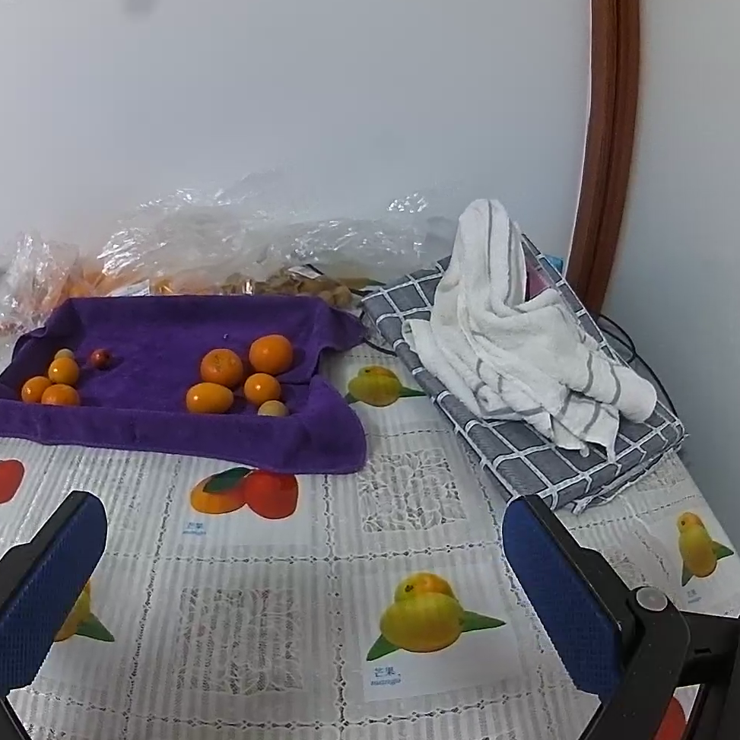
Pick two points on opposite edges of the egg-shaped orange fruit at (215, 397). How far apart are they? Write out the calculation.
Real span: about 4.2 cm
Opposite edges: (185, 397), (233, 397)
Apparent span = 233 - 185 = 48 px
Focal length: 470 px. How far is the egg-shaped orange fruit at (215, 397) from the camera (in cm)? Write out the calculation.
Distance from the camera = focal length * real span / apparent span = 470 * 4.2 / 48 = 41.1 cm
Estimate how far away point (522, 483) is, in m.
0.31
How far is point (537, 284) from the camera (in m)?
0.46
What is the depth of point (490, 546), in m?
0.30
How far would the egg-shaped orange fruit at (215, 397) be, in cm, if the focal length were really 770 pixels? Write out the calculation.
Distance from the camera = focal length * real span / apparent span = 770 * 4.2 / 48 = 67.4 cm
